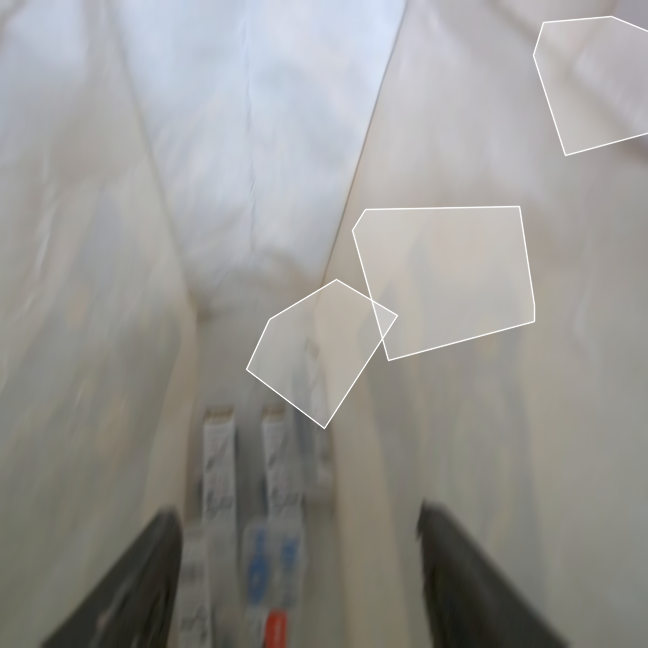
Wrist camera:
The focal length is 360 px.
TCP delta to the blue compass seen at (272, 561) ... Left: 2 centimetres; down: 16 centimetres; forward: 9 centimetres.
